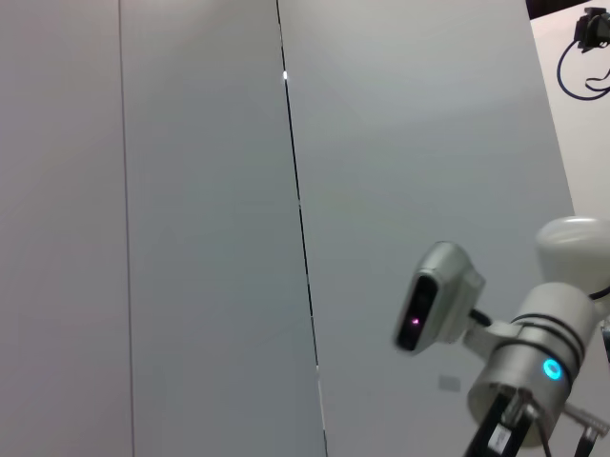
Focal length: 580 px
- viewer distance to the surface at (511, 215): 83.4 centimeters
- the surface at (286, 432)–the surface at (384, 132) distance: 48.0 centimeters
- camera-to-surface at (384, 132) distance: 93.1 centimeters
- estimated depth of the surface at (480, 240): 84.4 centimeters
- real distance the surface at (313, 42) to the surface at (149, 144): 44.0 centimeters
